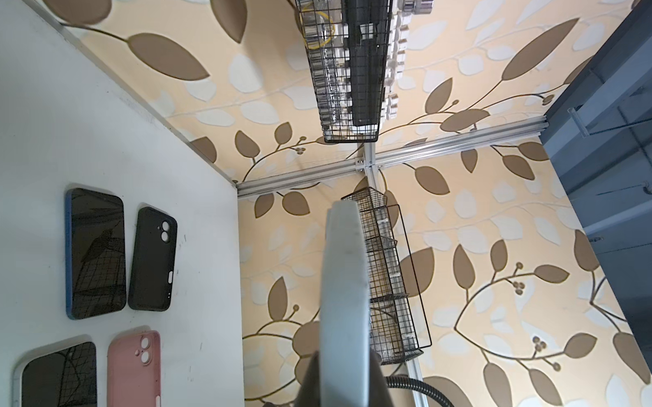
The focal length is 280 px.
By what amount is the surface at column 447, row 387 deeper than the black case at column 152, row 259? -> My estimate is 0.168 metres.
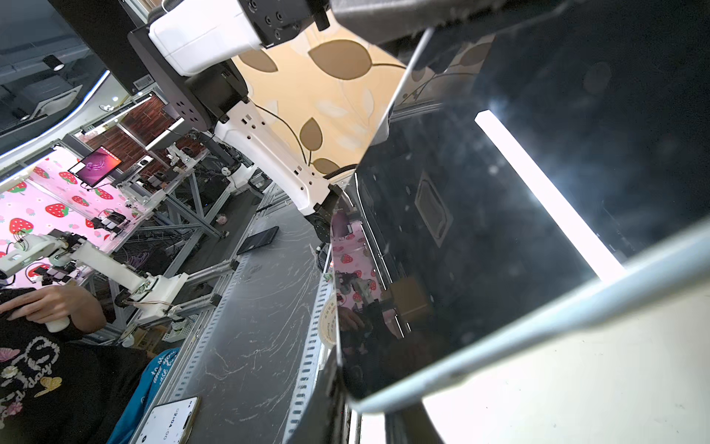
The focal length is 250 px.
By what amount is the surface at column 351, row 102 deeper than the surface at column 498, row 26? -> My estimate is 0.602 metres.
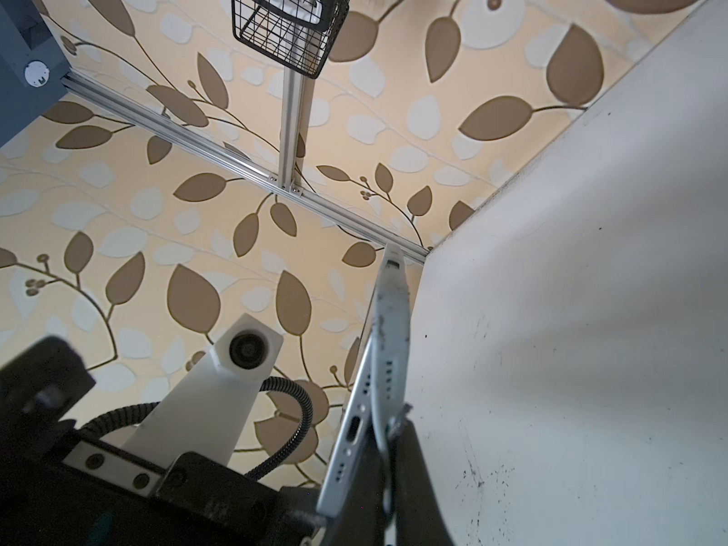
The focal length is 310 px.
By what amount is the surface at column 481, row 134 deeper than the surface at column 273, row 503? -> My estimate is 0.342 metres.
